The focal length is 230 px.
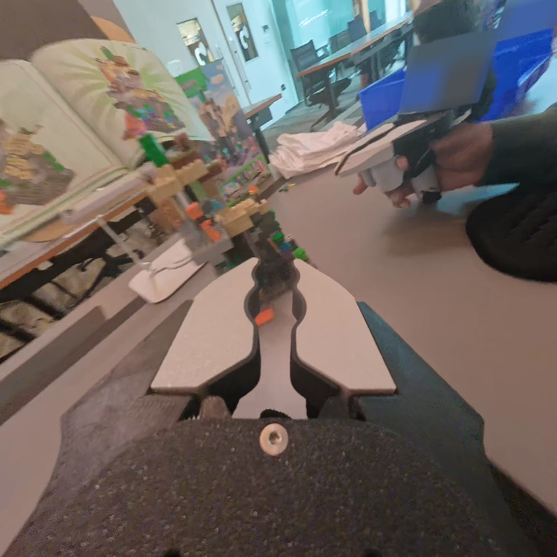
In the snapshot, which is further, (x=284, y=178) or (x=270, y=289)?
(x=284, y=178)

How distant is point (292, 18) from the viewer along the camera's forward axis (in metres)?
4.54

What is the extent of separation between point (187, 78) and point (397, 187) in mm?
486

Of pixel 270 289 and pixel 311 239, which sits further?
pixel 311 239

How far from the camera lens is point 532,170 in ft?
0.79

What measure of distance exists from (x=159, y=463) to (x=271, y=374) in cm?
19.7

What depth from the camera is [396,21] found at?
3.07 metres

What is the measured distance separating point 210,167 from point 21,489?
0.40 metres

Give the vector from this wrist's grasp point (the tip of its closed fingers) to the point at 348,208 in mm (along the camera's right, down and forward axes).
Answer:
(120, -110, 251)

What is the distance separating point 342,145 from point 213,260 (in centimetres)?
48.0

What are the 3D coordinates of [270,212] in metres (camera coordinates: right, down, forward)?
(-0.011, -0.091, 0.324)

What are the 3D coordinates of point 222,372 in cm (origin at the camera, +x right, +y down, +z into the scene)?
(-1.6, 2.7, 6.6)

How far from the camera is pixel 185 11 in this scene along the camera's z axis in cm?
378.1

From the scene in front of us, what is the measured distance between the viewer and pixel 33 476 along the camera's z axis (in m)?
0.25

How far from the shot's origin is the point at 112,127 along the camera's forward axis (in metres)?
0.34

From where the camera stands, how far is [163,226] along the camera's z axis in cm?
250.0

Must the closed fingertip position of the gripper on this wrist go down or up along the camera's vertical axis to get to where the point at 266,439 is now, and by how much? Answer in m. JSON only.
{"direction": "down", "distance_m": 0.044}

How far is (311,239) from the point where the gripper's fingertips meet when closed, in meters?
0.24

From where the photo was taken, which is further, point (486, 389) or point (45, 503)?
point (486, 389)

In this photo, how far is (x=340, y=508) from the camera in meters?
0.04

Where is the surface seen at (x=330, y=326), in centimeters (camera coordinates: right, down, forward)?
(1.8, 1.7, 8.3)

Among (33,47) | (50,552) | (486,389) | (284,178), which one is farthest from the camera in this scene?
(284,178)

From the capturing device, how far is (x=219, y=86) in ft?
1.74

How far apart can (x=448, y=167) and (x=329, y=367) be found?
308mm

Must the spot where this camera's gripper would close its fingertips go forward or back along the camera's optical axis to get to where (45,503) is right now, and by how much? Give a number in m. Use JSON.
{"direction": "back", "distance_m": 0.101}

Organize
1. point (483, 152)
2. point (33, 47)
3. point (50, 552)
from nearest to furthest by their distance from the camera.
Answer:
point (50, 552) → point (483, 152) → point (33, 47)

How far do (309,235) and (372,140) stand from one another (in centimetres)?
15.4
